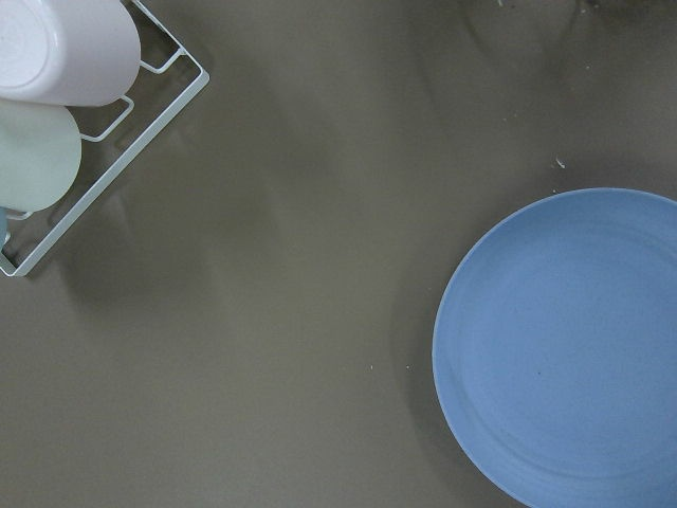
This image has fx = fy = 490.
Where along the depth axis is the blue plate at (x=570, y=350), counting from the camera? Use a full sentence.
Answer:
The distance from the camera to the blue plate at (x=570, y=350) is 352 millimeters.
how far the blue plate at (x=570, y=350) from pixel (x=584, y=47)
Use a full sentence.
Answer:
The distance of the blue plate at (x=570, y=350) from pixel (x=584, y=47) is about 219 millimeters.
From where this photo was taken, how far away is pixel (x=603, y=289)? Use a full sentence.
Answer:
From the viewpoint of this photo, pixel (x=603, y=289) is 349 millimeters away.
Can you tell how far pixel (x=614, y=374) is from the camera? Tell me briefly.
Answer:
Pixel (x=614, y=374) has a depth from the camera of 348 millimeters.
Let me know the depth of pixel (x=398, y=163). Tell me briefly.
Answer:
Pixel (x=398, y=163) sits 369 millimeters from the camera.
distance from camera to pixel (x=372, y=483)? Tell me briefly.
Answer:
The camera's distance to pixel (x=372, y=483) comes out to 370 millimeters.
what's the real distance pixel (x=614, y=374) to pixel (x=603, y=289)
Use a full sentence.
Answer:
Taking depth into account, pixel (x=614, y=374) and pixel (x=603, y=289) are 60 millimeters apart.
